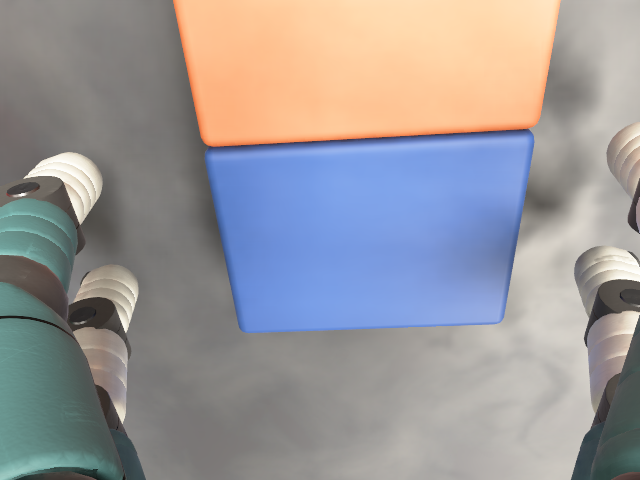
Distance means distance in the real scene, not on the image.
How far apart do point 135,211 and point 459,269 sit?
0.10 metres

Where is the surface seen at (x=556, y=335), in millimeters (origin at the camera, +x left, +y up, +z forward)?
(-90, -36, 182)

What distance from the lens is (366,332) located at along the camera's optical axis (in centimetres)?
18.3

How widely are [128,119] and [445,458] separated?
0.20 metres

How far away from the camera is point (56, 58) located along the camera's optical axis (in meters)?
0.13

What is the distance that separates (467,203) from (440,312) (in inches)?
1.40

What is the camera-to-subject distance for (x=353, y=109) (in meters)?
0.11

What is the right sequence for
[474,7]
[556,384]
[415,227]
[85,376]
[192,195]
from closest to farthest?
[85,376], [474,7], [415,227], [192,195], [556,384]

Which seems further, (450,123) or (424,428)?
(424,428)

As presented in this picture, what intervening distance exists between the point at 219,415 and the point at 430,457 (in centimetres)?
10.0

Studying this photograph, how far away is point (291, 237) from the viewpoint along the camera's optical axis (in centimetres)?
12.6

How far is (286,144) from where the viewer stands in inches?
4.53

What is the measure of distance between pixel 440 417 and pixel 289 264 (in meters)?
0.12

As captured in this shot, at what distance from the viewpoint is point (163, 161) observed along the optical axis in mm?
148

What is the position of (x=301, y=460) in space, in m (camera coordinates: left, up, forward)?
(0.009, -0.104, 0.226)

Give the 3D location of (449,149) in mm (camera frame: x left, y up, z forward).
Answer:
(-31, 21, 113)

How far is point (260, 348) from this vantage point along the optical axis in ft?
0.62

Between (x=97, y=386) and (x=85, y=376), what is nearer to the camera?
(x=85, y=376)

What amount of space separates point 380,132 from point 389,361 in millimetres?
109

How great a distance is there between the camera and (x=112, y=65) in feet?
0.44

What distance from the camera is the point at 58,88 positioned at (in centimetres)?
13.7

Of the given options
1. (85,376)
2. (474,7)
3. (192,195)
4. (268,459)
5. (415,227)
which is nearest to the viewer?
(85,376)

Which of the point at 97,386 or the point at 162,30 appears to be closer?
the point at 97,386
